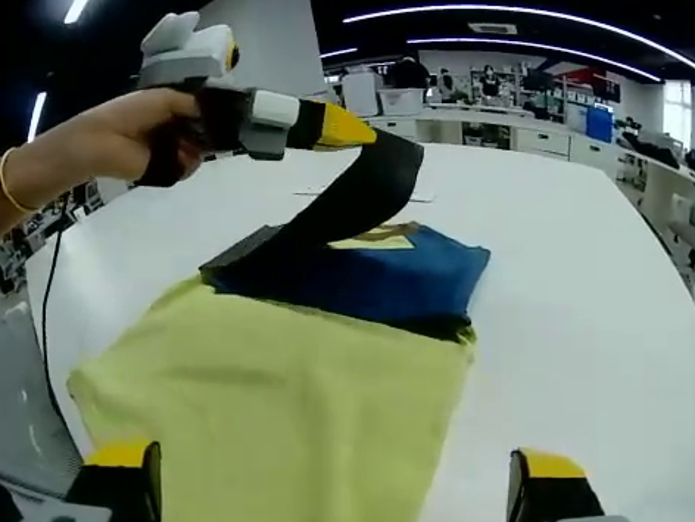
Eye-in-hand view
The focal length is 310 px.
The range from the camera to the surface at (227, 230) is 53.3 centimeters.
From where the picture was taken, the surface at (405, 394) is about 20.1 centimeters away.
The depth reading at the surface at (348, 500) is 13.7 centimeters.
